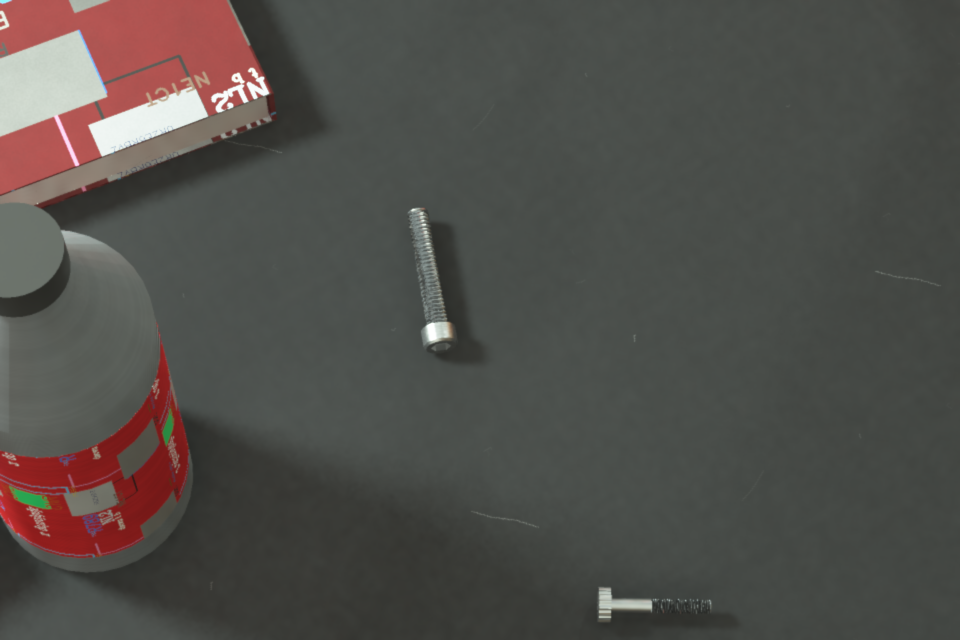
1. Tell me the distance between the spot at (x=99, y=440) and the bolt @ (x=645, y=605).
Roughly 20.0 cm in a straight line.
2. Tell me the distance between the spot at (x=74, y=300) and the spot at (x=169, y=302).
Roughly 17.1 cm in a straight line.
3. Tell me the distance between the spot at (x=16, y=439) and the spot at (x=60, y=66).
Roughly 21.4 cm in a straight line.
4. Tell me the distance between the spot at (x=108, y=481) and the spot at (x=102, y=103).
Roughly 18.0 cm in a straight line.
